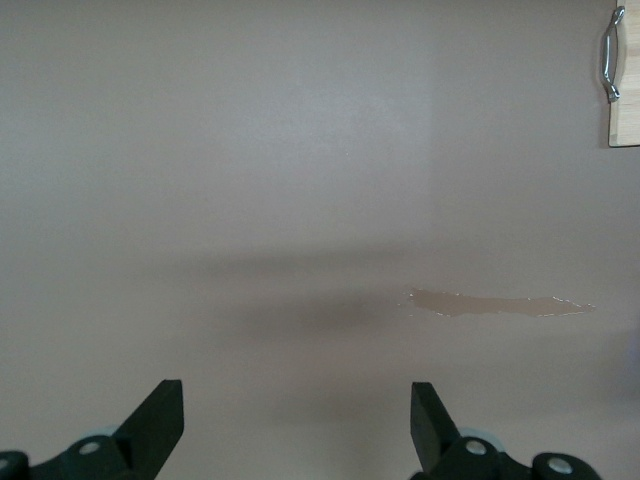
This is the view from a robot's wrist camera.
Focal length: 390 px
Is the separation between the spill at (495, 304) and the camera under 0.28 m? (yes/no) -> no
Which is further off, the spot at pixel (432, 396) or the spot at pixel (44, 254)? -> spot at pixel (44, 254)
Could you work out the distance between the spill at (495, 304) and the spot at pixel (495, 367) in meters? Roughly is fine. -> 0.10
